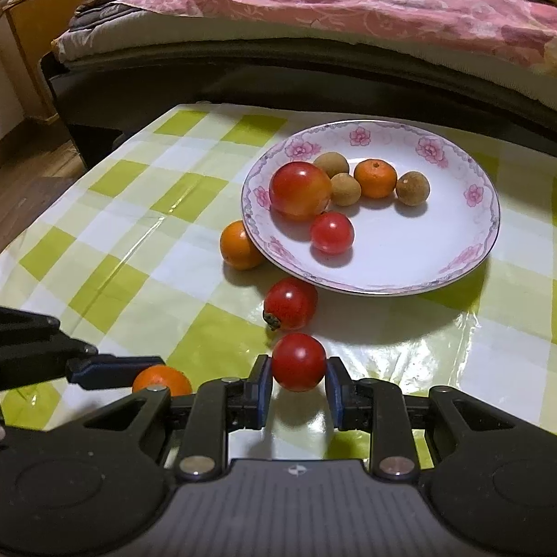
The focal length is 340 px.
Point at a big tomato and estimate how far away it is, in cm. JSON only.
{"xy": [299, 190], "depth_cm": 21.8}
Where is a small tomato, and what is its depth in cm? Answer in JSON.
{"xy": [331, 232], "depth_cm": 21.1}
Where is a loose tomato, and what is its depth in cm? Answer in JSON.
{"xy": [291, 301], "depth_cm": 18.9}
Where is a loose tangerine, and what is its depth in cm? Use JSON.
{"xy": [240, 246], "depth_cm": 21.8}
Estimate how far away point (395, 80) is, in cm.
27.7
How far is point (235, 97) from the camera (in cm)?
38.6
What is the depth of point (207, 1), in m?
0.280
